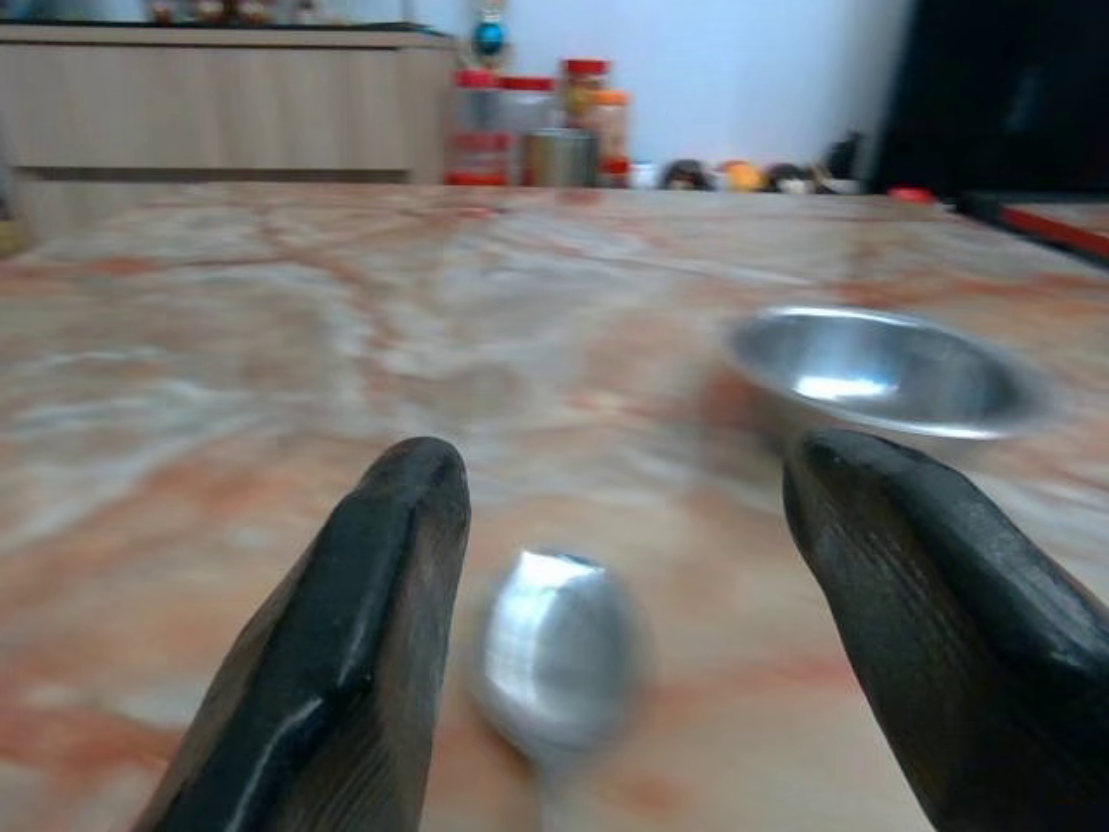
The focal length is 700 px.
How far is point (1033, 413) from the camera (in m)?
0.25
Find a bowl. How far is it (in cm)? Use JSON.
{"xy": [919, 382], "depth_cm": 29.8}
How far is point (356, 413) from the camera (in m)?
0.30
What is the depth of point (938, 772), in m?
0.07
